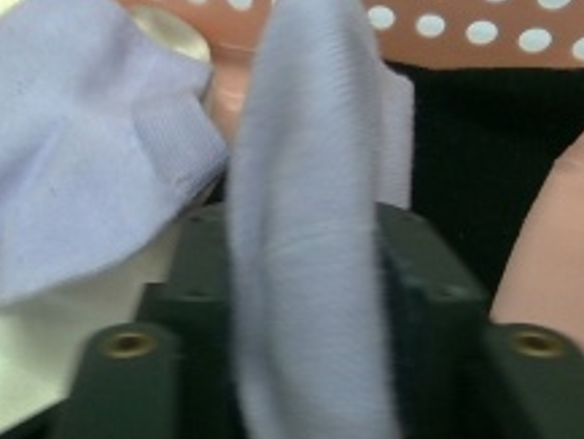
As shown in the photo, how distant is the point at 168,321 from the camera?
7.8 cm

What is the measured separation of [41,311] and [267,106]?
0.264 ft

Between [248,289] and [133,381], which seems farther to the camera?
[248,289]

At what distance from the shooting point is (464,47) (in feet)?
0.588

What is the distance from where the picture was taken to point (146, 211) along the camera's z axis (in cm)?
13.1

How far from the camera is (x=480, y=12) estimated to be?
0.551 ft

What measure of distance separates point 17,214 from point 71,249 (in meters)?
0.015

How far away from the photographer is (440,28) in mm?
176

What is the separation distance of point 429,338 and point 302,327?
0.020 meters

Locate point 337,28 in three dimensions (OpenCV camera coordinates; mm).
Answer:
(8, -34, 105)

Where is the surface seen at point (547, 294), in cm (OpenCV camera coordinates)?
(6.8, 2.0, 16.0)

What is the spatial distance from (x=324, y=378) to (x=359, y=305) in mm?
12

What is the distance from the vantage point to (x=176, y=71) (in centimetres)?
16.6

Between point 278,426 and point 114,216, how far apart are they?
6.4 centimetres

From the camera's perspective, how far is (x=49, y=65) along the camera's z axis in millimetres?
150

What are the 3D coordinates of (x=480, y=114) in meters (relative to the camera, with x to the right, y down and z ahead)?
(0.053, -0.030, 0.171)

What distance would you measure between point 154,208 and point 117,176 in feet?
0.039

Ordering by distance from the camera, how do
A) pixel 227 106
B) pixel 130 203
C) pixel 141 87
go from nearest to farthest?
1. pixel 130 203
2. pixel 141 87
3. pixel 227 106

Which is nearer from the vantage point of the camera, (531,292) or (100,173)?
(100,173)

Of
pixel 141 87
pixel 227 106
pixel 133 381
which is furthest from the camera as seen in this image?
pixel 227 106

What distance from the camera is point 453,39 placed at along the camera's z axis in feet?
0.583

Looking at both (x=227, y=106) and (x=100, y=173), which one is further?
(x=227, y=106)

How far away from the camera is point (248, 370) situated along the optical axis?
0.092 m
